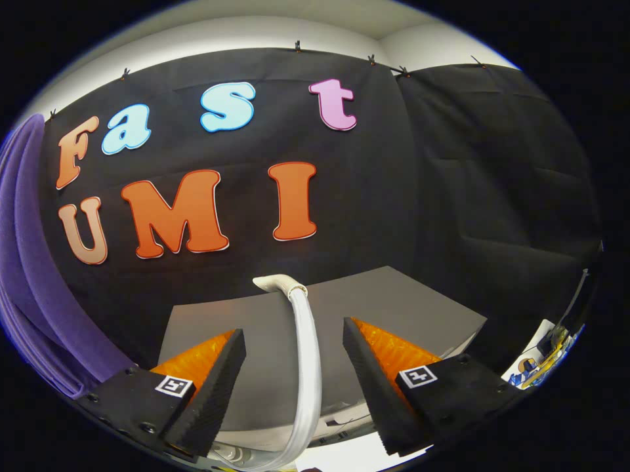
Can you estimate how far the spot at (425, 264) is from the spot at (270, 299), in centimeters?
89.3
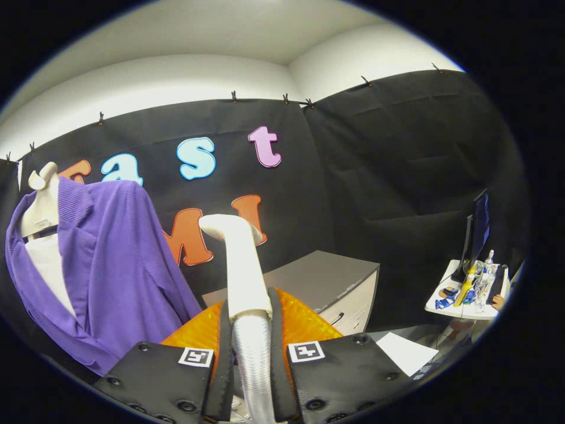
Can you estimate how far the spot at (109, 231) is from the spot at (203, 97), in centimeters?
127.3
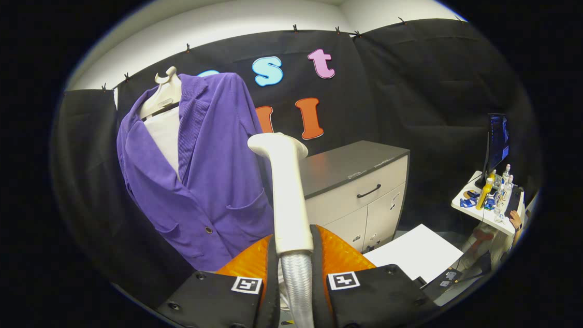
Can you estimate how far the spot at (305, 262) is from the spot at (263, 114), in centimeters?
107.5
